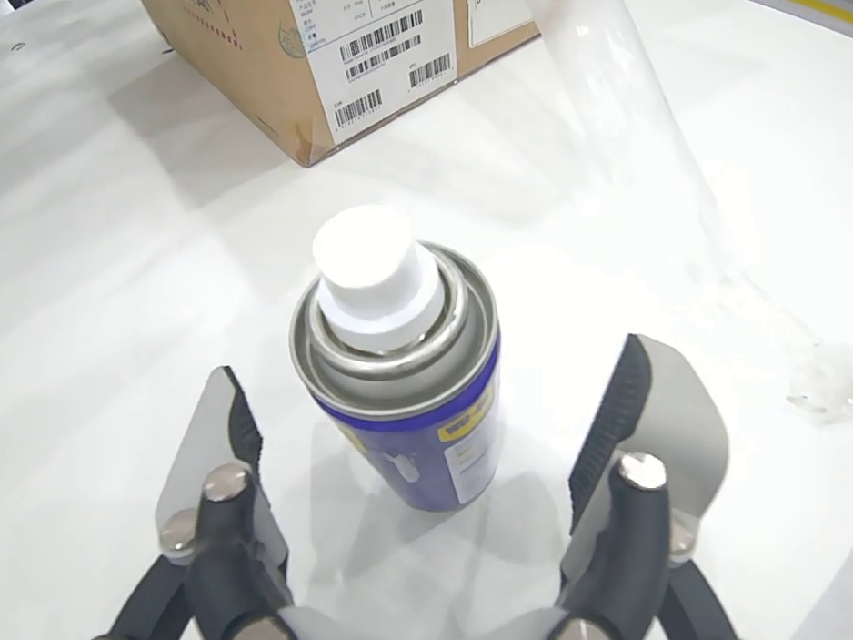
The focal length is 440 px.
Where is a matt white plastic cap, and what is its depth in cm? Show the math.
Pixel: (370, 263)
Edges: (358, 207), (395, 350)
Apparent size = sqrt((395 - 358)^2 + (350 - 207)^2) = 148 px
Physical size ≈ 2.8 cm
Depth = focal length * physical size / apparent size = 440 * 2.8 / 148 = 8.3 cm
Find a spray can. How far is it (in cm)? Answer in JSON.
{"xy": [405, 383], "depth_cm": 9.3}
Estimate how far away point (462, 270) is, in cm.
9.9
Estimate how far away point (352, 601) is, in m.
0.151
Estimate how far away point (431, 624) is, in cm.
14.5
